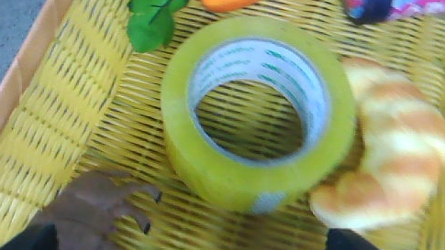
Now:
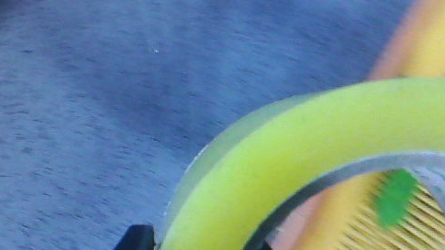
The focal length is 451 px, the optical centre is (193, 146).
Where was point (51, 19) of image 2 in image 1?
out of view
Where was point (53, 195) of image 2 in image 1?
out of view
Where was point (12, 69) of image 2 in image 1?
out of view
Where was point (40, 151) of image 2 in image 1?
out of view
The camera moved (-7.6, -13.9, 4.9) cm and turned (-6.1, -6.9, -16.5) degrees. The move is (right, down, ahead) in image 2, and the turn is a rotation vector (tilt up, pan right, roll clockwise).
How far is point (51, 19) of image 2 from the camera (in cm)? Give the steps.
Same point in image 1: out of view, so can't triangulate
Depth by eye ≈ 31.1 cm
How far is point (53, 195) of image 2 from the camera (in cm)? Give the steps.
Same point in image 1: out of view, so can't triangulate
Depth by eye ≈ 28.2 cm
